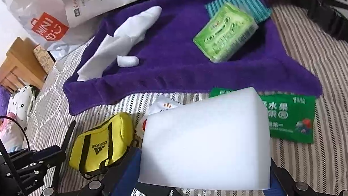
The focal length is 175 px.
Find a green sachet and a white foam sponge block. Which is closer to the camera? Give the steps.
Green sachet: at (291, 120), depth ≈ 16.6 cm
White foam sponge block: at (206, 138), depth ≈ 9.2 cm
Compare the depths: 9.2 < 16.6
Closer to the camera: white foam sponge block
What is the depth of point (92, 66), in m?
0.24
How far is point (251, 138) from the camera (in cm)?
8.3
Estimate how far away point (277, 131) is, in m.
0.17
